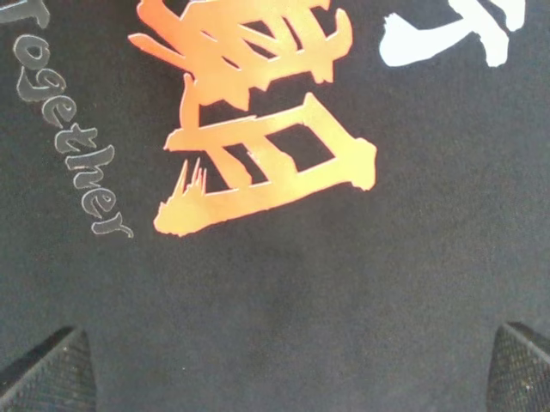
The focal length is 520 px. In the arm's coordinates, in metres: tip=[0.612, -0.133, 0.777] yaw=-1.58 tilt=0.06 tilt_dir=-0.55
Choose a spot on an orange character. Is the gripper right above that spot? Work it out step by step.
Orange character: at (259, 164)
Spot straight below the gripper: (272, 230)
Offset right in the picture ≈ -0.004 m
Offset up in the picture ≈ 0.024 m
Picture right, in the arm's axes = (cos(yaw), sin(yaw)) = (cos(-1.58), sin(-1.58)) = (-0.009, -1.000)
Picture up, in the arm's axes = (-sin(yaw), cos(yaw)) = (1.000, -0.009)
Move = offset right * picture right + offset up * picture up = -0.004 * (-0.009, -1.000) + 0.024 * (1.000, -0.009) = (0.024, 0.004) m
New position = tip + move = (0.612, -0.133) + (0.024, 0.004) = (0.636, -0.129) m
Distance to move = sqrt(0.024^2 + 0.004^2) = 0.024 m
Lined up (within 0.02 m)? 0.024 >= 0.02, so no
